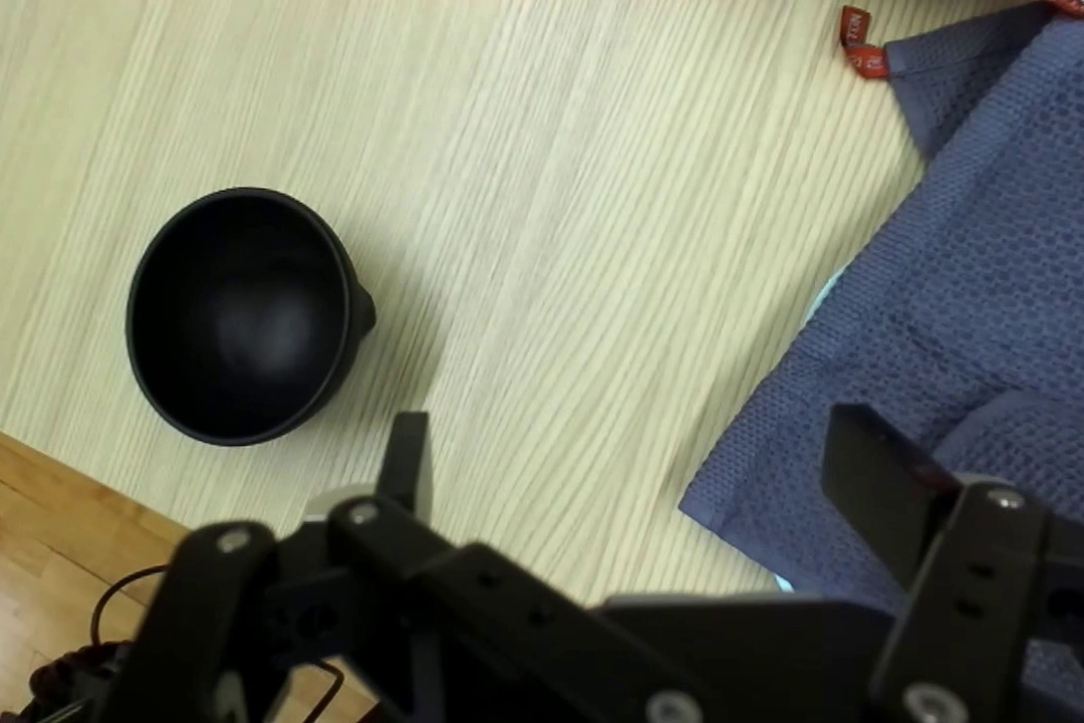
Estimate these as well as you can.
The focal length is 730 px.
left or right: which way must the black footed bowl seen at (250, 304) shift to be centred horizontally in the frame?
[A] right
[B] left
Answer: [A]
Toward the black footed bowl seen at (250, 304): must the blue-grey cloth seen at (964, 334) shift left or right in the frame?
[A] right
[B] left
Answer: [B]
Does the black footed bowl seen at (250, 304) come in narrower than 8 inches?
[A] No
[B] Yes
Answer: [B]
